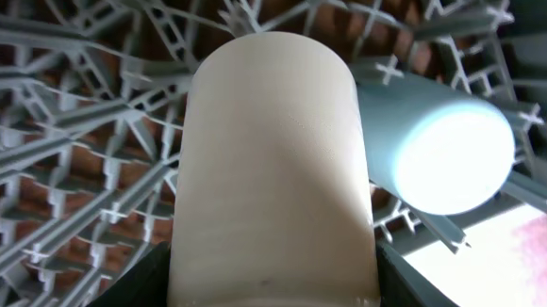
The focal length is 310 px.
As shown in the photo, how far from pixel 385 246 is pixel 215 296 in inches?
2.05

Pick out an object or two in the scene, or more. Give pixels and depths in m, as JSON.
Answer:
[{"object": "white cup", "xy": [270, 158], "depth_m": 0.079}, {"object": "blue cup", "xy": [444, 158], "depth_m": 0.138}]

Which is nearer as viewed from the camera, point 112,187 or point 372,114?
point 372,114

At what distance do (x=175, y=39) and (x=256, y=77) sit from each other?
0.15 metres

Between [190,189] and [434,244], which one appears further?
[434,244]

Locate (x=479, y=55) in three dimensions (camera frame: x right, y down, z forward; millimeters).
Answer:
(152, -73, 223)

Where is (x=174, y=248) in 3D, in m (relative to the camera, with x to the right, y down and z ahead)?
(-0.027, 0.026, 0.084)

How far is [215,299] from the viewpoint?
0.07 meters

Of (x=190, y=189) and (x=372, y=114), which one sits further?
(x=372, y=114)

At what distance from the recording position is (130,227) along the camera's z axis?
0.883 feet

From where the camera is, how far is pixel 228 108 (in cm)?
8.8

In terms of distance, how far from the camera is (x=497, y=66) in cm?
21.8

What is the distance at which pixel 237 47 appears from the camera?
0.10 meters

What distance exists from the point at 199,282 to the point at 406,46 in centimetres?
22.2

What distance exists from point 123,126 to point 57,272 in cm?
15.5

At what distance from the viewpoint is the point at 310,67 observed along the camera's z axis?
9.5 centimetres

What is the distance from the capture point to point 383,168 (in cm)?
14.7

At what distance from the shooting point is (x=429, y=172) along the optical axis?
0.459 feet
